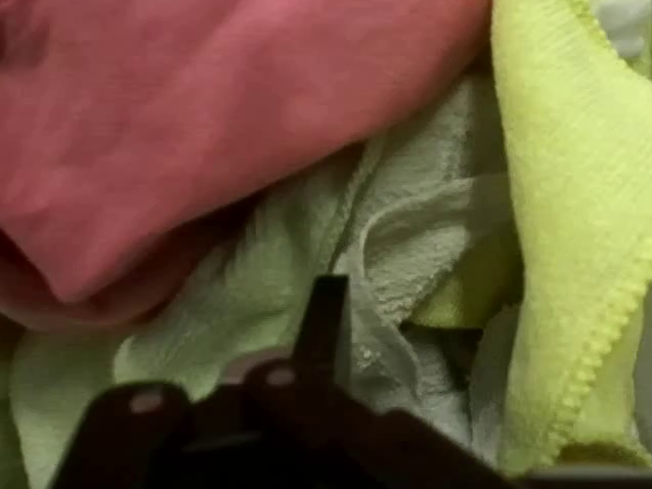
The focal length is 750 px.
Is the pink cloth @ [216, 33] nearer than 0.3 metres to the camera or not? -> yes
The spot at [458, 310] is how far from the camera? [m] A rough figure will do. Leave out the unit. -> 0.20
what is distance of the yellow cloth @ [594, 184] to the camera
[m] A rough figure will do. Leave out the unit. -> 0.14
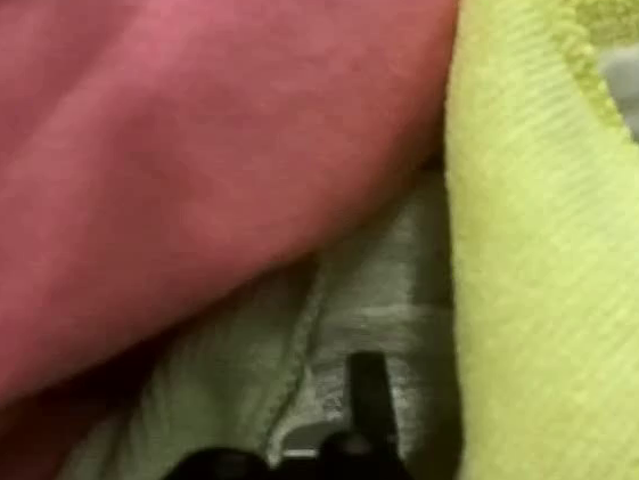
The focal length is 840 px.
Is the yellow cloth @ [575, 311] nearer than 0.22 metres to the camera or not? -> yes
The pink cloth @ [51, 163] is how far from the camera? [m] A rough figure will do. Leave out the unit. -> 0.11
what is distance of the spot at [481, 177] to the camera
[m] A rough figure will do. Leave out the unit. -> 0.12
